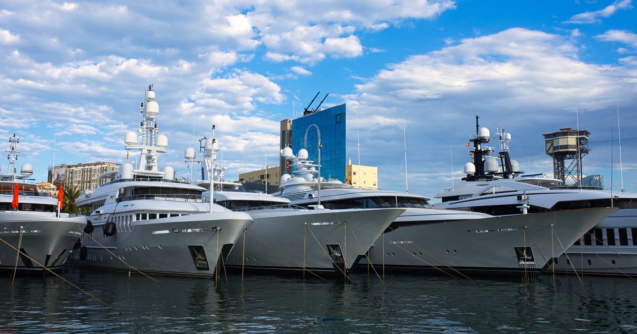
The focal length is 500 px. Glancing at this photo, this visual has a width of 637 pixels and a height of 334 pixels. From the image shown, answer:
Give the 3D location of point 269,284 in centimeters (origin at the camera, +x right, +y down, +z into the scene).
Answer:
(-204, 485, 2069)

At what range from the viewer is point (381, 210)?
21.7m

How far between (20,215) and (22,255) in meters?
2.28

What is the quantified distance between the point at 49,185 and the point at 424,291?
71.2 meters

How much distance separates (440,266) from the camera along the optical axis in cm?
2634

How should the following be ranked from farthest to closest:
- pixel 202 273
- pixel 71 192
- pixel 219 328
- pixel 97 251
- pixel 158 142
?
1. pixel 71 192
2. pixel 158 142
3. pixel 97 251
4. pixel 202 273
5. pixel 219 328

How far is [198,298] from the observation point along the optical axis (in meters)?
16.7

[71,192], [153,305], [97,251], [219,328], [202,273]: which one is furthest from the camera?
[71,192]

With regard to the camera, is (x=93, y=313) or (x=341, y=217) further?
(x=341, y=217)

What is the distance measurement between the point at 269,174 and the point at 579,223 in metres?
59.9

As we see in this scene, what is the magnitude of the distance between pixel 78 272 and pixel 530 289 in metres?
22.8

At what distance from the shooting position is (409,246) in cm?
2703

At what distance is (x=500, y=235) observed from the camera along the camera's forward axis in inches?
946

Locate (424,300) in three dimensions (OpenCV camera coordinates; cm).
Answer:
(363, 455, 1705)

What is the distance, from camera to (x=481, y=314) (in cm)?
1453

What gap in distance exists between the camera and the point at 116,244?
25266 mm

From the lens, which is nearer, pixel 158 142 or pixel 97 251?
pixel 97 251

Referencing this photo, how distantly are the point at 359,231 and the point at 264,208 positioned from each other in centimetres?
596

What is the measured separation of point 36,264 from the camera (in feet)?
75.9

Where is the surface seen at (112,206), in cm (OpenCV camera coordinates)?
(-1110, 214, 2691)

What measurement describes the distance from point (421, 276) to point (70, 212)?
4011 cm

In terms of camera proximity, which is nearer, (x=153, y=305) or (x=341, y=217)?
(x=153, y=305)

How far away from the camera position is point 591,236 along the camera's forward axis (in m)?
27.1
